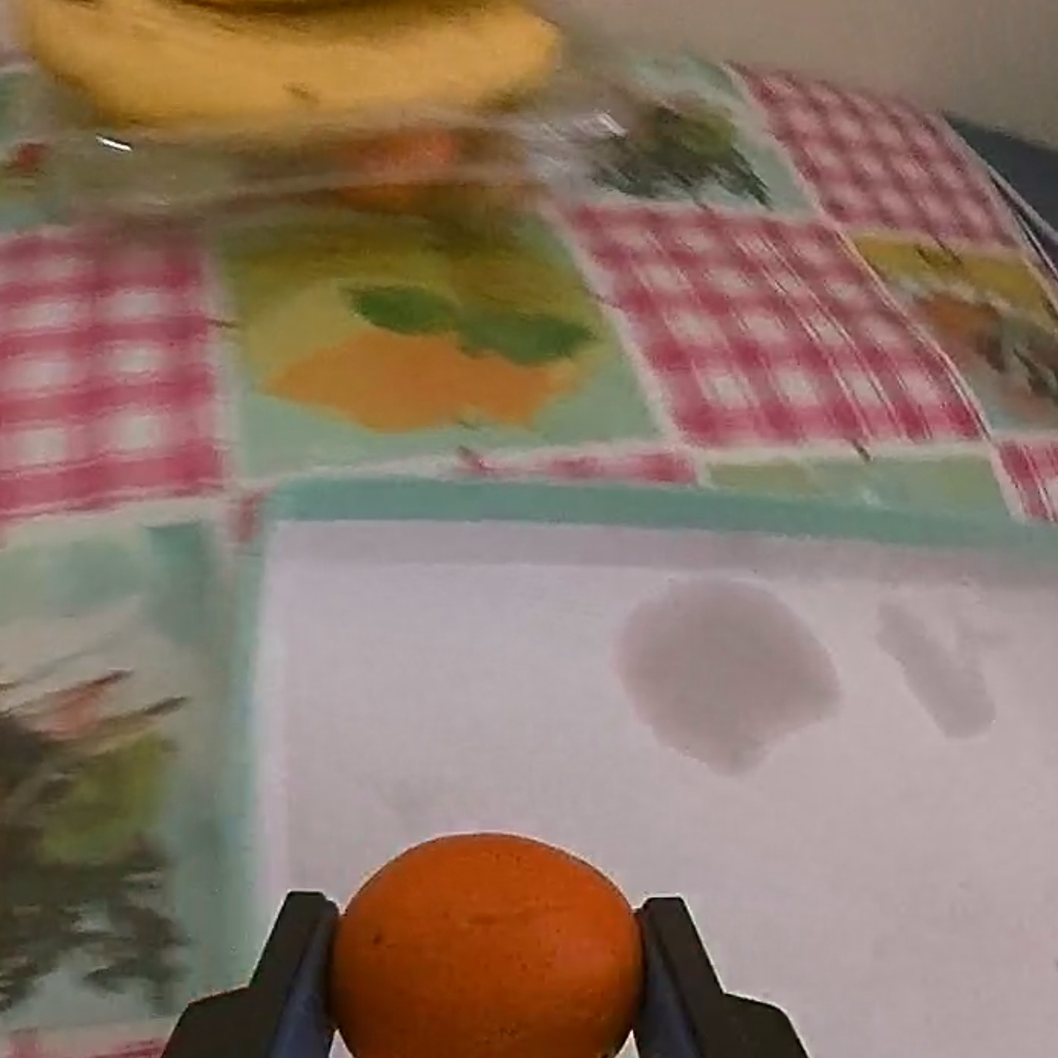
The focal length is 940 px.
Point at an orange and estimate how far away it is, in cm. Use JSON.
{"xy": [486, 965], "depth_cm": 9.6}
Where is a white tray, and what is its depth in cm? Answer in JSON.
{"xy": [954, 875], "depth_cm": 21.8}
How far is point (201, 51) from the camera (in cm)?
20.6
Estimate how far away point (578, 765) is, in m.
0.212
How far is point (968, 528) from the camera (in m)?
0.233
